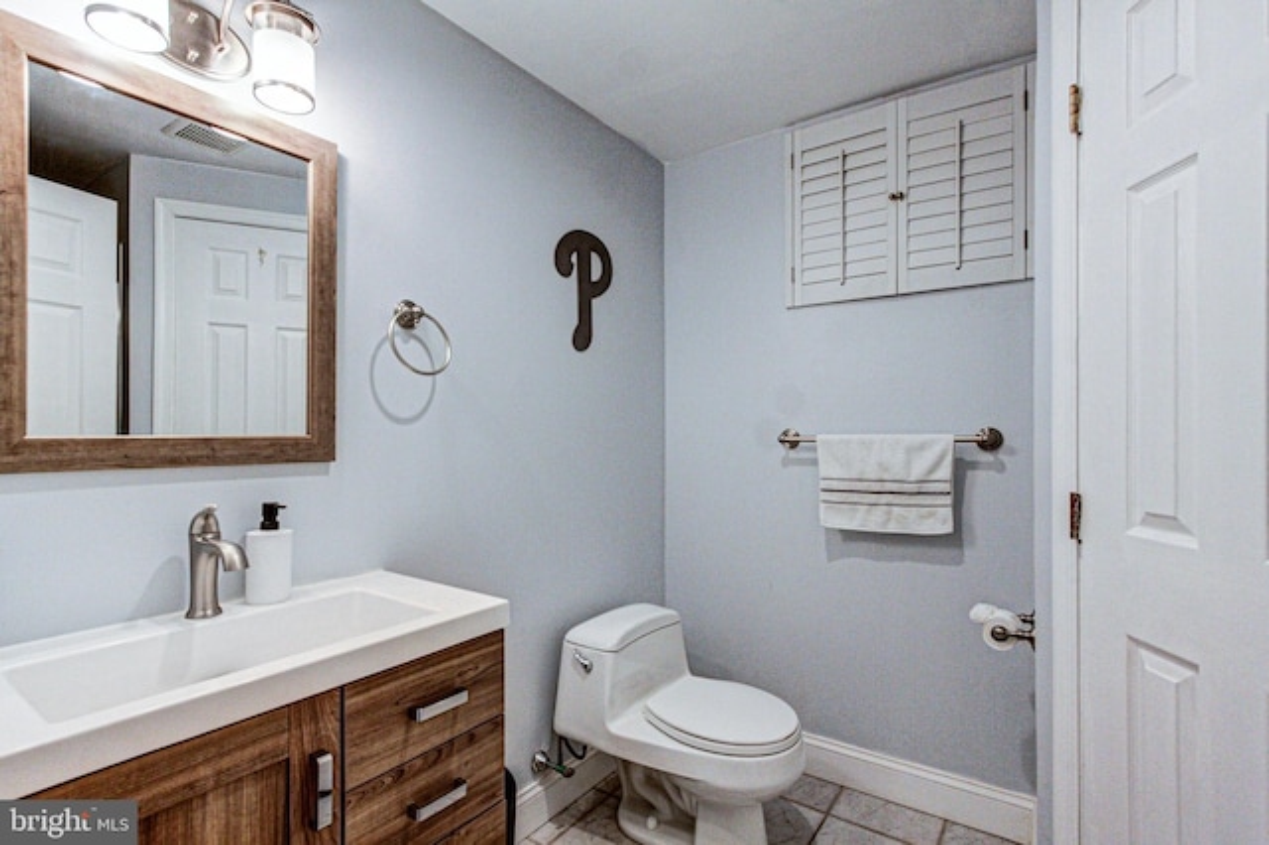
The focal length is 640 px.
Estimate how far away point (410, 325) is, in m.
1.612
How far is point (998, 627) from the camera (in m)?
1.563
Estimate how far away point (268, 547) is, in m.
1.253
